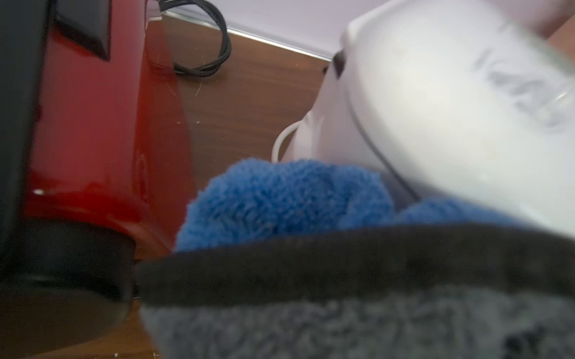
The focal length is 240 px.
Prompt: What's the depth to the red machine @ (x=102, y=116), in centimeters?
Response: 9.8 centimeters

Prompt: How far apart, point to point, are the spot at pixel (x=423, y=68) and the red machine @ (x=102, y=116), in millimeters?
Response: 111 millimeters

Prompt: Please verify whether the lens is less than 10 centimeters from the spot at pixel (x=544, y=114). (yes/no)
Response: yes

